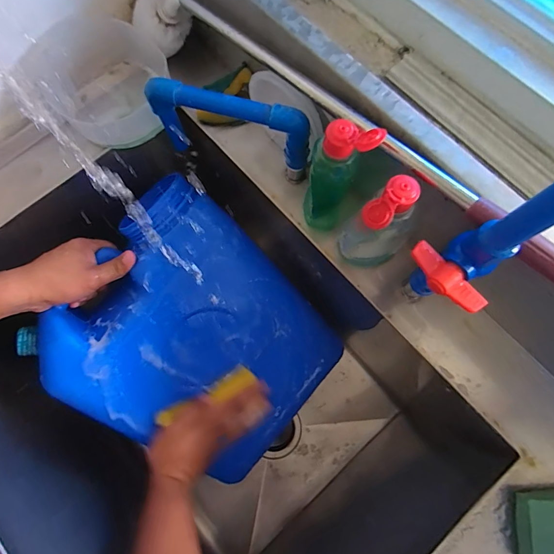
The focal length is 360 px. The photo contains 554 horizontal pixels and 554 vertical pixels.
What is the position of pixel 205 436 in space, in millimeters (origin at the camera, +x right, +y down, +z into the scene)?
(-102, 225, 514)

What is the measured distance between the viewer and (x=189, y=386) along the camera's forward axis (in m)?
0.53

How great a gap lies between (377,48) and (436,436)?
2.164 ft

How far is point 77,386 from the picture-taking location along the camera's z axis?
1.461 feet

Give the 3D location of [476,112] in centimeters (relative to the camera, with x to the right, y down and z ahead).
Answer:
(19.0, -15.7, 33.6)

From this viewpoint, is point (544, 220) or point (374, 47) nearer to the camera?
point (544, 220)

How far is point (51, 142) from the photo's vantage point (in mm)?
480

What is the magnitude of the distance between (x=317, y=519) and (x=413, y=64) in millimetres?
752

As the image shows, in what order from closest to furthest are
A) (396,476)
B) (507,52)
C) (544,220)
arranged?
(544,220) → (507,52) → (396,476)

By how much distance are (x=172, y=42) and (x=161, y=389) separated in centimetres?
47.1

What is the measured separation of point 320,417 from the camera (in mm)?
765

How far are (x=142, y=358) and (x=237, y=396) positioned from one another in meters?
0.15

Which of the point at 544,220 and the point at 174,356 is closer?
the point at 544,220

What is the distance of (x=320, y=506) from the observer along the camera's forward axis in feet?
2.32

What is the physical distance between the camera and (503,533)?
0.37 m

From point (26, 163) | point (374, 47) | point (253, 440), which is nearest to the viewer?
point (374, 47)

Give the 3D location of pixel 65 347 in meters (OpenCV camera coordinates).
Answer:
(-0.261, 0.087, 0.444)

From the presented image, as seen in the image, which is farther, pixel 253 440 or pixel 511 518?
pixel 253 440

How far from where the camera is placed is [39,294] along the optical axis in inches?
16.66

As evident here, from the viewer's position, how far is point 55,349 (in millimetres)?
441

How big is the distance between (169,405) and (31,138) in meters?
0.41

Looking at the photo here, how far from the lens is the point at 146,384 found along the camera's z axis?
0.49 m

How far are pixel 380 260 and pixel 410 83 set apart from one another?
7.31 inches
